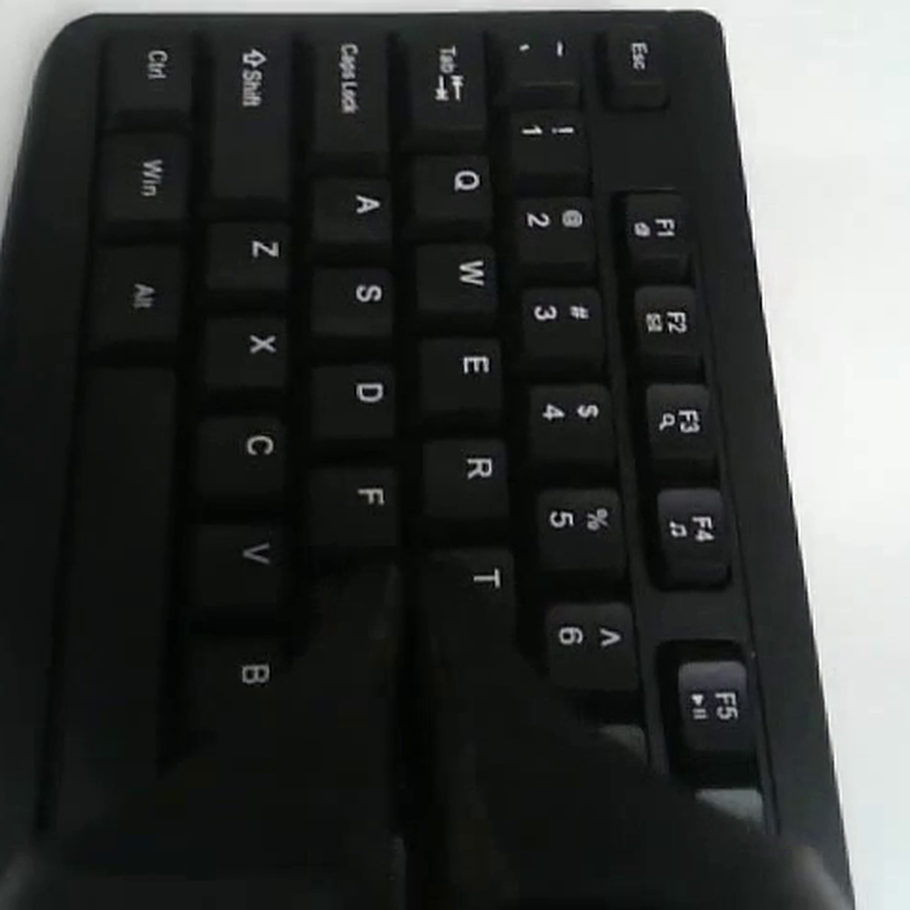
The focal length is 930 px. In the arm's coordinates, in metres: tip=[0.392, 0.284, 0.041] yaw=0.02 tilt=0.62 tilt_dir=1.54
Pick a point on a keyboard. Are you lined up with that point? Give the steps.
Keyboard: pixel (357, 289)
Where the gripper would land, going straight down: (394, 676)
Error right in the picture ≈ -0.008 m
Error up in the picture ≈ 0.068 m
Picture right, in the arm's axes = (cos(yaw), sin(yaw)) = (cos(0.02), sin(0.02)) = (1.000, 0.020)
Picture up, in the arm's axes = (-sin(yaw), cos(yaw)) = (-0.020, 1.000)
Move = error right * picture right + error up * picture up = -0.008 * (1.000, 0.020) + 0.068 * (-0.020, 1.000) = (-0.009, 0.068) m
New position = tip + move = (0.392, 0.284) + (-0.009, 0.068) = (0.383, 0.352) m
Length of the move = sqrt((-0.009)^2 + 0.068^2) = 0.069 m
Lined up (within 0.02 m)? 0.069 >= 0.02, so no
